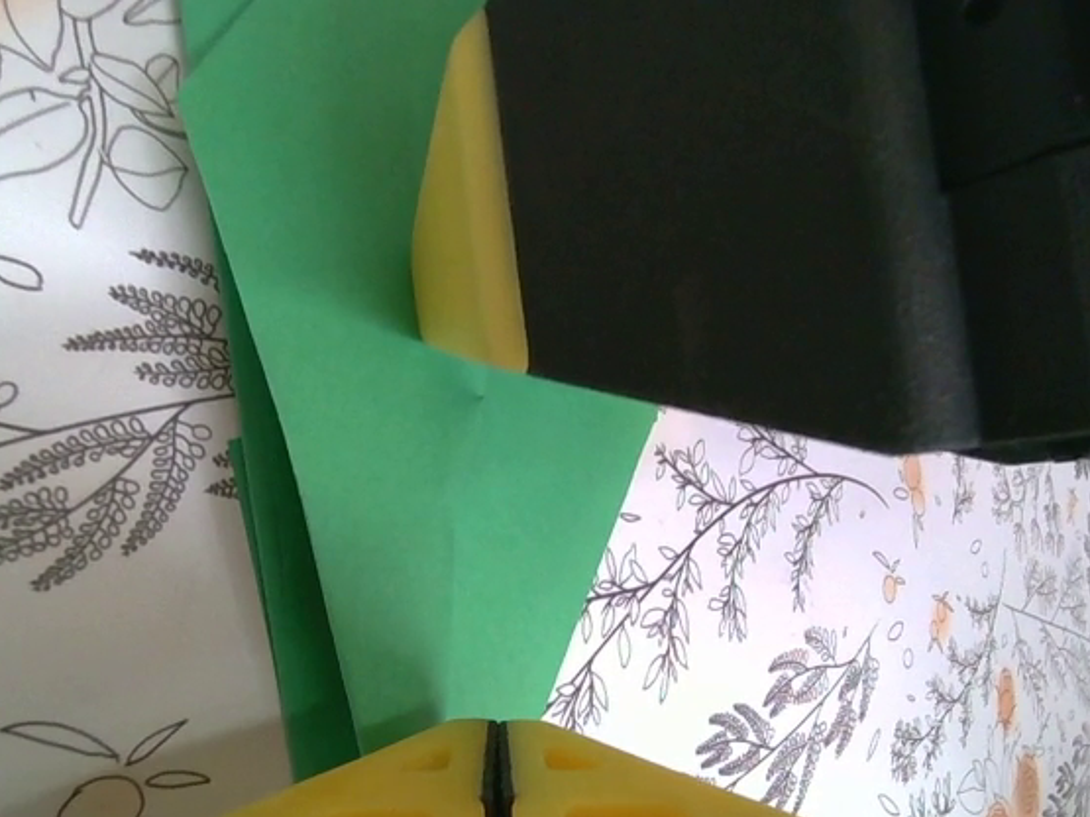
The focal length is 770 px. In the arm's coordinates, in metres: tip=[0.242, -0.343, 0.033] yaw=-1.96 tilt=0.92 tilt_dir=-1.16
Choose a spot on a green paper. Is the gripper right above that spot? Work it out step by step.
Green paper: at (462, 486)
Where the gripper would land: (420, 736)
Gap right in the image ≈ 0.008 m
Gap up in the image ≈ 0.036 m
Image right, in the arm's axes = (cos(yaw), sin(yaw)) = (cos(-1.96), sin(-1.96)) = (-0.379, -0.925)
Image up, in the arm's axes = (-sin(yaw), cos(yaw)) = (0.925, -0.379)
Move = gap right × image right + gap up × image up = 0.008 × (-0.379, -0.925) + 0.036 × (0.925, -0.379) = (0.030, -0.021) m
Goal = tip + move = (0.242, -0.343) + (0.030, -0.021) = (0.272, -0.364) m
Length of the move = √(0.030² + (-0.021)²) = 0.037 m
Lined up (within 0.02 m)? 0.037 ≥ 0.02, so no
